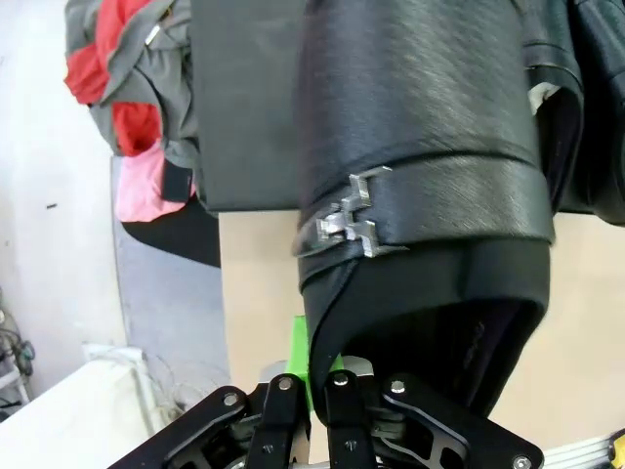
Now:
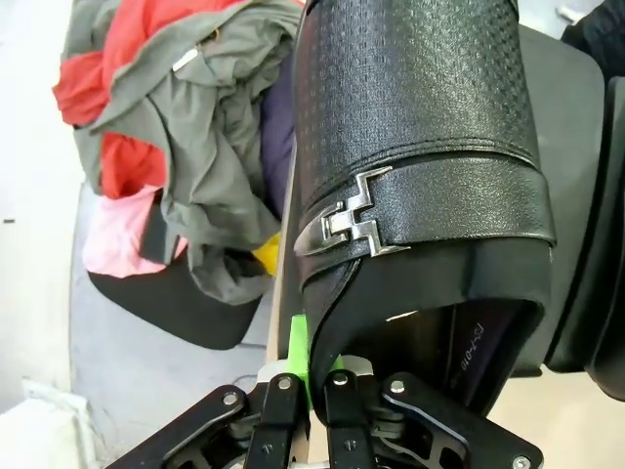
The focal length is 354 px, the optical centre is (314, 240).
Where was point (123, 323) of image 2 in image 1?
[165, 272]
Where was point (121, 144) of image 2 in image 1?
[126, 109]
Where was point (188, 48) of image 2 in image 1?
[153, 26]
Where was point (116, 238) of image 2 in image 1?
[141, 189]
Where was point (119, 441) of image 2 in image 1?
[174, 383]
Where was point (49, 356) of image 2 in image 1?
[104, 317]
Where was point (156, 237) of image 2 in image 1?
[176, 182]
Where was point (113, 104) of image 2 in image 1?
[112, 79]
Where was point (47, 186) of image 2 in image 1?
[80, 167]
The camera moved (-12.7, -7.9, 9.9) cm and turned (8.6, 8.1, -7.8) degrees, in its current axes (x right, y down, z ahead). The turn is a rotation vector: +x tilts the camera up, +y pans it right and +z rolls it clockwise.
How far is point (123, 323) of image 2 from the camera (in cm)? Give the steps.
In image 1: (165, 272)
Lens distortion: too large to triangulate
Depth by eye ≈ 120.8 cm
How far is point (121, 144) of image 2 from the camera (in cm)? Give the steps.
In image 1: (126, 109)
Lens distortion: too large to triangulate
Depth by eye ≈ 54.7 cm
